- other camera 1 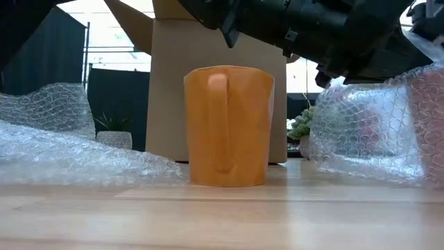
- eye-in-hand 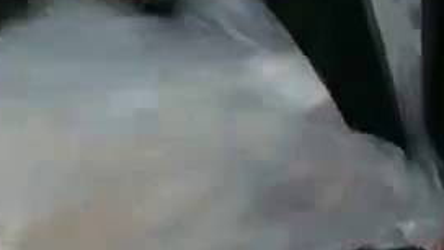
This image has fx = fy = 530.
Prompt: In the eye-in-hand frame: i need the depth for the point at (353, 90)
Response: 102 mm

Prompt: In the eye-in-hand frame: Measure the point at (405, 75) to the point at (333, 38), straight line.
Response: 19 mm

